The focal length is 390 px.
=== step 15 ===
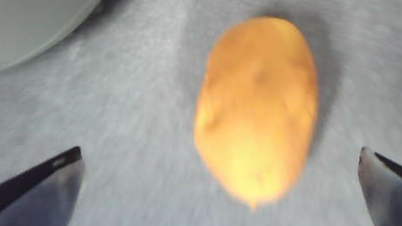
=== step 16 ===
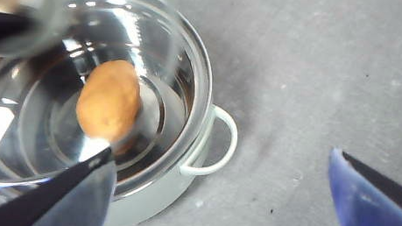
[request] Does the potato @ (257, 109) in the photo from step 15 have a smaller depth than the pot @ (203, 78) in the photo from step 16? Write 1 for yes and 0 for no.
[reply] 1
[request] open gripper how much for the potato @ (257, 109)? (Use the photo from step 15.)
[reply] About 0.060 metres
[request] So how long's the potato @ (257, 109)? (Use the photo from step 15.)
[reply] About 0.092 metres
